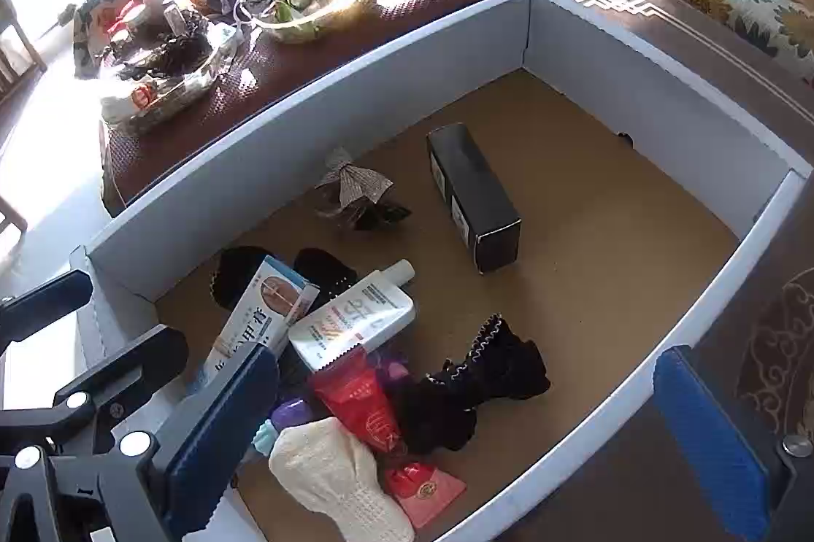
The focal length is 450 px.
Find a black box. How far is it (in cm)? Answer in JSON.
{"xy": [481, 208], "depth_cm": 30.0}
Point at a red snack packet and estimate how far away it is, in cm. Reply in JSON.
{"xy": [420, 489], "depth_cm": 23.5}
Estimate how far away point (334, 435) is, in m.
0.242
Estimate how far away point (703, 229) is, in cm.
34.8
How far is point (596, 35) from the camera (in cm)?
35.7
